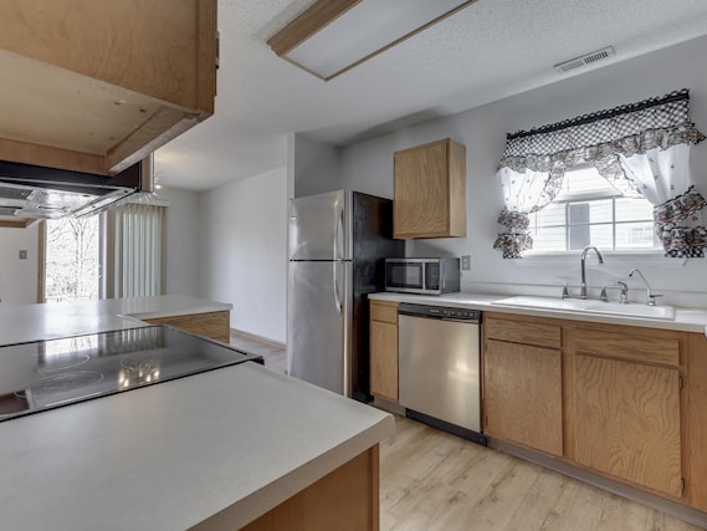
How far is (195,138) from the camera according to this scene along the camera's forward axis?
3522 millimetres

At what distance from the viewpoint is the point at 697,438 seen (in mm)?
1593

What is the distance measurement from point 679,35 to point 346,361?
2.91m

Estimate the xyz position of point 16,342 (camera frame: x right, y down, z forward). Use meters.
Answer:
(-1.20, 0.27, 1.18)

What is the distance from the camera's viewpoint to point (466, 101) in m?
2.77

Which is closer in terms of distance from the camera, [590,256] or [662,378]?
[662,378]

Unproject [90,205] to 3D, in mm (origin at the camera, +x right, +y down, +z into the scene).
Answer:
(-1066, -240, 1351)

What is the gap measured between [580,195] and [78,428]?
2.92 meters

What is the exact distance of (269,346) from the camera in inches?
187

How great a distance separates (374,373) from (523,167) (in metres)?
1.94

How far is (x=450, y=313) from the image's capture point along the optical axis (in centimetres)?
235

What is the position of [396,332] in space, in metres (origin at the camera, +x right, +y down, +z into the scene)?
(0.33, 0.52, 2.68)

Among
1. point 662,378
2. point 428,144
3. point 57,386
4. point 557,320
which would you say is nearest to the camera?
point 57,386

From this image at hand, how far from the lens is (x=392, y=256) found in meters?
3.17

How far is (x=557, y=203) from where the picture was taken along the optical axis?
8.55 ft

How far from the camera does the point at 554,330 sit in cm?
196

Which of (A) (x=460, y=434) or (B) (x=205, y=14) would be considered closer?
(B) (x=205, y=14)

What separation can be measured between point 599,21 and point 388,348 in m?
2.35

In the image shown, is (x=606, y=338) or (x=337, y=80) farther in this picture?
(x=337, y=80)

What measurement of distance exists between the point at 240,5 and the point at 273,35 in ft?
0.84

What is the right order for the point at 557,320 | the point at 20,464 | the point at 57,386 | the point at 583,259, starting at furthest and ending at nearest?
1. the point at 583,259
2. the point at 557,320
3. the point at 57,386
4. the point at 20,464

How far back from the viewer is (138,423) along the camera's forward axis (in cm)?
62

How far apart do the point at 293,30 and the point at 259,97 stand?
90 centimetres
